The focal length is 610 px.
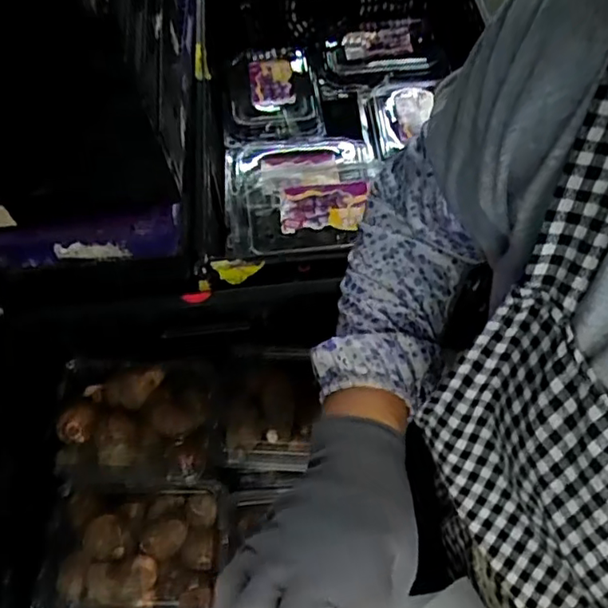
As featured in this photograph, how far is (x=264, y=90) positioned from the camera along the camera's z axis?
0.908 meters

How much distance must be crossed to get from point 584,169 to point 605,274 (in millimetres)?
40

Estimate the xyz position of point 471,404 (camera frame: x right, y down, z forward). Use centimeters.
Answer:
(8.4, 5.0, 30.5)

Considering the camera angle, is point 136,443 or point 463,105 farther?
point 136,443

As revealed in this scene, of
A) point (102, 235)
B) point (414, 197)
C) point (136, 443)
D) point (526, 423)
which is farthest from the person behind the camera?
point (136, 443)

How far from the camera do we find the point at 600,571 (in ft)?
0.825

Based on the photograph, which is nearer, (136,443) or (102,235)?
(102,235)

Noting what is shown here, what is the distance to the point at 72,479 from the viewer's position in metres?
0.628

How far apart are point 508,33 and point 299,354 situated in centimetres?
45.2

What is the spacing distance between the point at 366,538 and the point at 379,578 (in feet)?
0.061

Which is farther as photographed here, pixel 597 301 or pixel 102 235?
pixel 102 235

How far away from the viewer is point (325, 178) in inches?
28.54

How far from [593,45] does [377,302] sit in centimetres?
21.3

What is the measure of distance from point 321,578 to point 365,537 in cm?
2.8

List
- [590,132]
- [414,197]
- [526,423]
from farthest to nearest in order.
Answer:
[414,197]
[526,423]
[590,132]

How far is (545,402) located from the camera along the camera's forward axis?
0.259 meters

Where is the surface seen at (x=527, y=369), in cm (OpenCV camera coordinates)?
(10.0, 2.9, 27.3)

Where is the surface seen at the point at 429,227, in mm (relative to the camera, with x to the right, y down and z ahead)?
(82, -50, 400)

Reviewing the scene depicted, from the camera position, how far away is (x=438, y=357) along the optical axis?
1.294ft

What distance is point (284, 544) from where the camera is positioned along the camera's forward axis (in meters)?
0.301

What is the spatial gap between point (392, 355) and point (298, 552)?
0.134m

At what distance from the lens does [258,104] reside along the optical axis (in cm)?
87.6

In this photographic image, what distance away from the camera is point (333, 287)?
24.12 inches
